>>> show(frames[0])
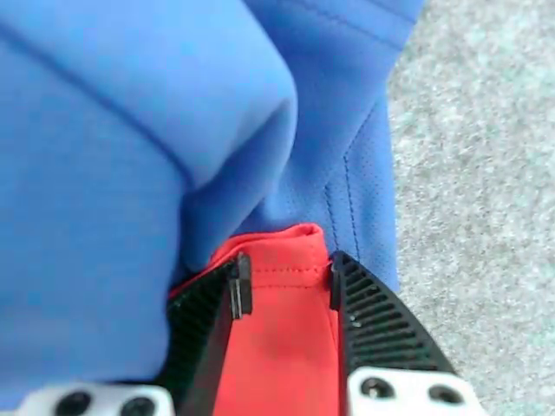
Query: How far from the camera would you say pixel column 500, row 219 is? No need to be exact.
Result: 13 cm.
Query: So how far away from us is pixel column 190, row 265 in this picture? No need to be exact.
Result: 12 cm.
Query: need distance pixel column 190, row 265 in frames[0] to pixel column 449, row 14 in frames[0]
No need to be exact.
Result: 10 cm.
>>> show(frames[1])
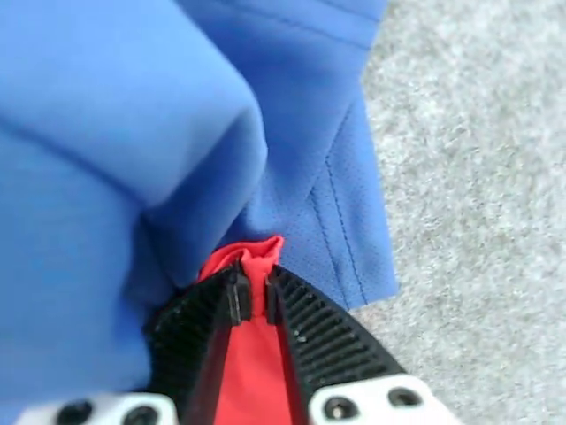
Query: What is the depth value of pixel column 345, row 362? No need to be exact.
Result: 9 cm.
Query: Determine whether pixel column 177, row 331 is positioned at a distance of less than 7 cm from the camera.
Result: Nope.
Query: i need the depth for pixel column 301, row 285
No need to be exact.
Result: 11 cm.
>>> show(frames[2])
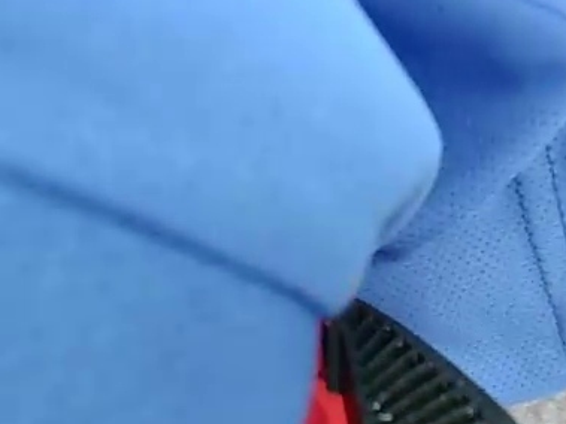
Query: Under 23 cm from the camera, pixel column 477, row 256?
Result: Yep.
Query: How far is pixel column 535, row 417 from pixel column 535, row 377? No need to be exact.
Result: 2 cm.
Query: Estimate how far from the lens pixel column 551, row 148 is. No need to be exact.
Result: 12 cm.
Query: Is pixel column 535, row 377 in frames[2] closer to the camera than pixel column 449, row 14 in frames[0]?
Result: Nope.
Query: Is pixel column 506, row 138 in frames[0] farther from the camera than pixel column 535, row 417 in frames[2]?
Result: Nope.
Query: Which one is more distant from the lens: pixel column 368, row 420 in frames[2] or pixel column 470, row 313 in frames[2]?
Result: Pixel column 470, row 313 in frames[2].
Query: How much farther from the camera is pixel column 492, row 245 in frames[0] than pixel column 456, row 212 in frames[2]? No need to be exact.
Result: 2 cm.
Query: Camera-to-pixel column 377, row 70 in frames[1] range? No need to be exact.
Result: 11 cm.
